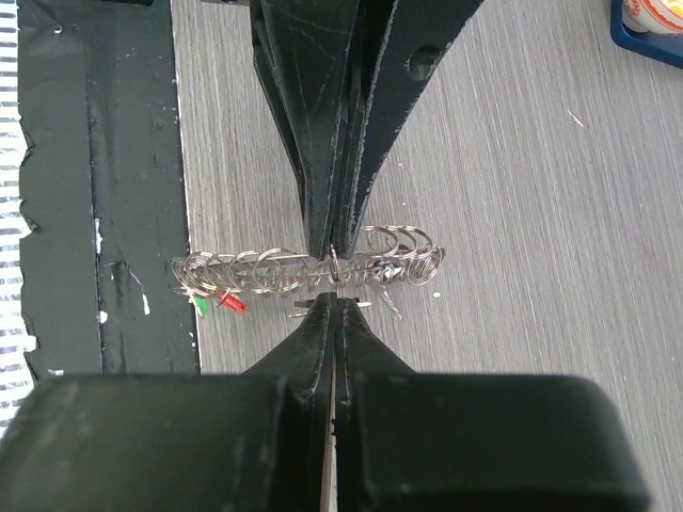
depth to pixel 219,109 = 31.9 cm
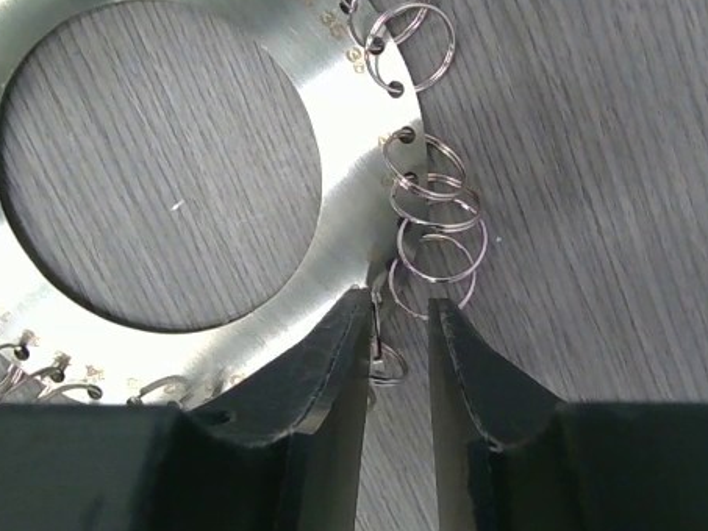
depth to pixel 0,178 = 17.0 cm
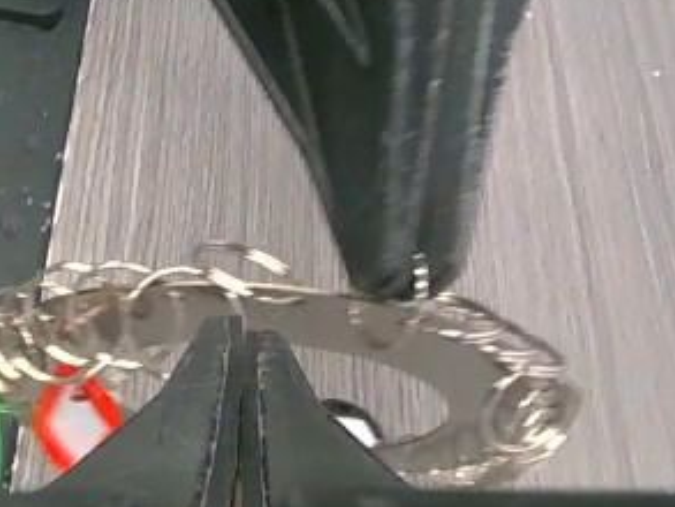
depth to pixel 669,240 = 42.5 cm
